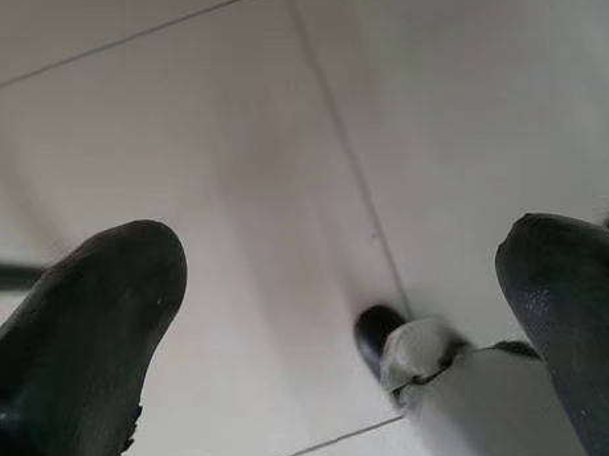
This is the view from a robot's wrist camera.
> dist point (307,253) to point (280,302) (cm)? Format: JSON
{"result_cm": 6.8}
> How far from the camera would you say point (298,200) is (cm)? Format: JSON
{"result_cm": 67.9}
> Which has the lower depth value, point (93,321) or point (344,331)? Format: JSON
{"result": "point (93,321)"}
